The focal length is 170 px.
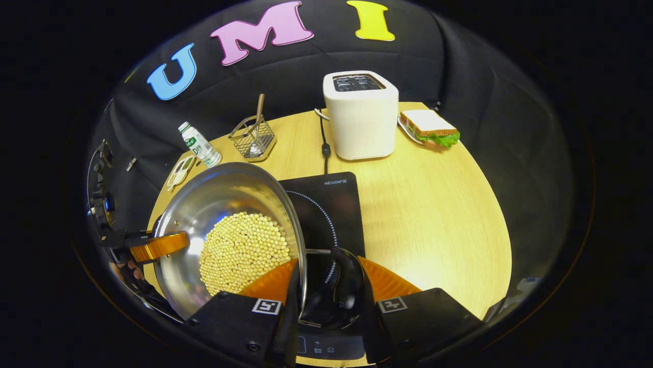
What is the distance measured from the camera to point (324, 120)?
0.468 m

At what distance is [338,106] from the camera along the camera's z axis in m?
0.221

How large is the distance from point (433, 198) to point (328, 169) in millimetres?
218

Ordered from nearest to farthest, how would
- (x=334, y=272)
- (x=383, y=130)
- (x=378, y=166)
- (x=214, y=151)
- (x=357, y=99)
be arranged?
(x=334, y=272), (x=357, y=99), (x=383, y=130), (x=378, y=166), (x=214, y=151)

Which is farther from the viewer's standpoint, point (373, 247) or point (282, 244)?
point (373, 247)

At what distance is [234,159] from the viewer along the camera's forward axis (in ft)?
1.494

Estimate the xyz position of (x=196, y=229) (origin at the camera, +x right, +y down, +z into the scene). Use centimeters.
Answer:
(-21.7, 7.8, 19.9)

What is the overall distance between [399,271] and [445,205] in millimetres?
148

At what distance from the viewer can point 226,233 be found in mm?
200

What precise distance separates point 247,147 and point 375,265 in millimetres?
428

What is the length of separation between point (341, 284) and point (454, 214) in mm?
242

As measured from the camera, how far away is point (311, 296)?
148 mm

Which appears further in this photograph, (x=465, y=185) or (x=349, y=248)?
(x=465, y=185)

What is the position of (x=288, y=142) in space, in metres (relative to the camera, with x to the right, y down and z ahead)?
(-0.109, -0.143, 0.438)

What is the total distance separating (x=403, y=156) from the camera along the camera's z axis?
317 mm

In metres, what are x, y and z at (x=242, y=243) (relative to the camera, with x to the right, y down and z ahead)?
(-0.114, 0.084, 0.188)

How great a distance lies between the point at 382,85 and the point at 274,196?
264mm

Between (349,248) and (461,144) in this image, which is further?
(461,144)

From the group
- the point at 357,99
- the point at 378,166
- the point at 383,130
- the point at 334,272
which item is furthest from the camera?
the point at 378,166

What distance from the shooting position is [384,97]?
0.199 meters

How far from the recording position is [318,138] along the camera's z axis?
1.366ft

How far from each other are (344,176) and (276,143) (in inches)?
11.68

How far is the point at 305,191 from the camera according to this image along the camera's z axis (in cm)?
25.5
